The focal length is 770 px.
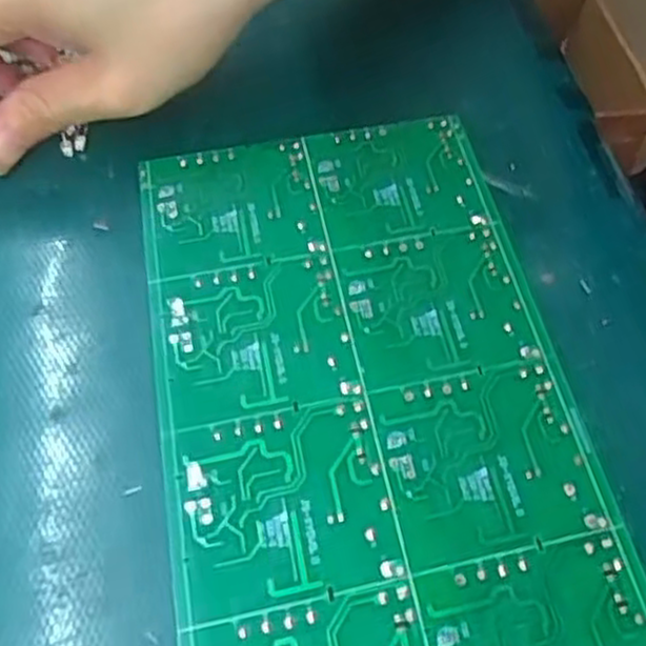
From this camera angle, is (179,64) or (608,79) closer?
(179,64)

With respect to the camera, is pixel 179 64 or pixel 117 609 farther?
pixel 179 64

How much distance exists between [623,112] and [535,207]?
69.5cm

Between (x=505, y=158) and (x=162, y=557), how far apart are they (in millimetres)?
164

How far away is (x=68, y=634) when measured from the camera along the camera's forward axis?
0.196m

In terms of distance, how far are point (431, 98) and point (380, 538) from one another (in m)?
0.172

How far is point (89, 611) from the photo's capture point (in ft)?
0.649

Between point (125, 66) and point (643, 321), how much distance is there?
6.90 inches

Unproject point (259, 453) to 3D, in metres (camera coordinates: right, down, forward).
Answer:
(-0.016, 0.032, 0.207)

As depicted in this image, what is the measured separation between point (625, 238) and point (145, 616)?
0.177m

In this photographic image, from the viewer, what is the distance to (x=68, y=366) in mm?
227

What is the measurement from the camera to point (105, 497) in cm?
21.0

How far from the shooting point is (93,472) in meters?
0.213

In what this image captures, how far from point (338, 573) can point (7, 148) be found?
16.7cm

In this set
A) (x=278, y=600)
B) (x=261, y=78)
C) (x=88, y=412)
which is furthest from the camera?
(x=261, y=78)

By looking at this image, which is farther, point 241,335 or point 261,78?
point 261,78

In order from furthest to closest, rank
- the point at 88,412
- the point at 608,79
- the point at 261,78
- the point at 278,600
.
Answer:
1. the point at 608,79
2. the point at 261,78
3. the point at 88,412
4. the point at 278,600

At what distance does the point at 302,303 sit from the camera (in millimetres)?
227

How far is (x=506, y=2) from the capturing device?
30.5 cm

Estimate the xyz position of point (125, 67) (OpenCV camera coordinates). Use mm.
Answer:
(-60, -78, 230)

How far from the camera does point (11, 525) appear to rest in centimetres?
20.6

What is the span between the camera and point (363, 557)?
19.5 cm

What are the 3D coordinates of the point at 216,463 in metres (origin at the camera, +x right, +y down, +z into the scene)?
(-0.027, 0.034, 0.206)
